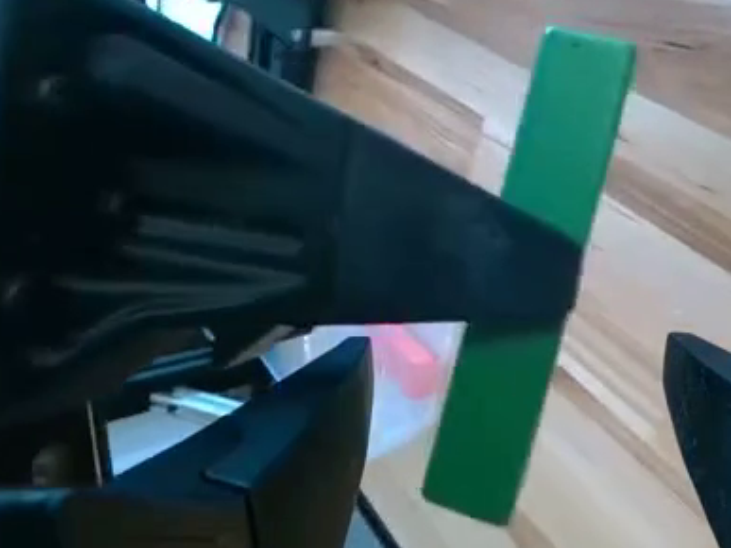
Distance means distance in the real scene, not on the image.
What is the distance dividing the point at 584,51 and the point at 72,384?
3.60 inches

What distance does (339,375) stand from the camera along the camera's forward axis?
91 mm

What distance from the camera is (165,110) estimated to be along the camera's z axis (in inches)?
3.49

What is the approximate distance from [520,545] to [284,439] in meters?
0.318

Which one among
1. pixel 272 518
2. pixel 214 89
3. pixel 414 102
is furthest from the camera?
pixel 414 102

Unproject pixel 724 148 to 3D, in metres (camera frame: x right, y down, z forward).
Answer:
(0.132, -0.046, 0.206)

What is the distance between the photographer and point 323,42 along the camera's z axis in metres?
0.424

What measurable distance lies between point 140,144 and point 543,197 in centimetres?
5.9

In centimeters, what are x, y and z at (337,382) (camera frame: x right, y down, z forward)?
(-0.4, 1.5, 8.8)

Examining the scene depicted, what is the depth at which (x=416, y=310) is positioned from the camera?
0.087 meters

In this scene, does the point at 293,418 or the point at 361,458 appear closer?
the point at 293,418

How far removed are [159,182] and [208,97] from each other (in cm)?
1.4

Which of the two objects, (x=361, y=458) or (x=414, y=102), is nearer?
(x=361, y=458)

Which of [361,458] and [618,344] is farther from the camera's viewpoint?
[618,344]

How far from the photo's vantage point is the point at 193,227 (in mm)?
90

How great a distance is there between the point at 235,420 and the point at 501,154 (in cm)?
25.6

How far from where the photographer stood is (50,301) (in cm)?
8.7

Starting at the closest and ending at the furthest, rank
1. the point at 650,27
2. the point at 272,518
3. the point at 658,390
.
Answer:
the point at 272,518 < the point at 650,27 < the point at 658,390

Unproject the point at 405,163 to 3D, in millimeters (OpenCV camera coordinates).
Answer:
(6, -16, 86)

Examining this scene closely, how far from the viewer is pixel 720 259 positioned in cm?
21.5

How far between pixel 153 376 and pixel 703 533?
44.3cm

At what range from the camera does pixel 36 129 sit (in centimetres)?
8.2

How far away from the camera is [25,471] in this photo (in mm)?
136
